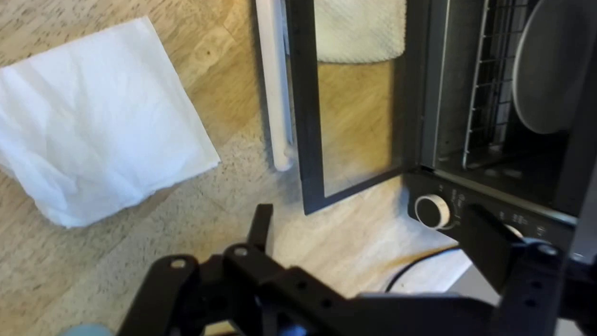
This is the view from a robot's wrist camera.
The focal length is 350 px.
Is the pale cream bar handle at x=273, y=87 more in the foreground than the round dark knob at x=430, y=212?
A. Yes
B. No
A

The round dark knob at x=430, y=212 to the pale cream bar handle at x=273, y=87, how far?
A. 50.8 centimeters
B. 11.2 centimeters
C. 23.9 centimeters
C

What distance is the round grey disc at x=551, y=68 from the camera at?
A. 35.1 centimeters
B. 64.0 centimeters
A

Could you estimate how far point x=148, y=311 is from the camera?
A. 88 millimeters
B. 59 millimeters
A

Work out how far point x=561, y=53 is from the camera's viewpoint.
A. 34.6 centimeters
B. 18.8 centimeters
A

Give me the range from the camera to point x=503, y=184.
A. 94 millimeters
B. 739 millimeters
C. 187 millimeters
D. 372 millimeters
D

